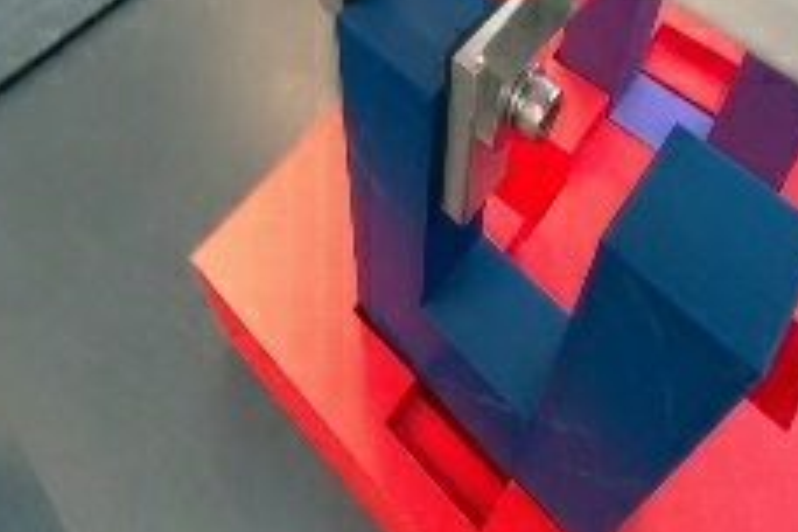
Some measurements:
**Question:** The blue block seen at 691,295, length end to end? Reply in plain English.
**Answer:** Judging from the image, the blue block seen at 691,295 is about 94 millimeters long.

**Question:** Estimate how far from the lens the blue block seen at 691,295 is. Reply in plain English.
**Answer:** The distance from the camera to the blue block seen at 691,295 is 94 millimeters.

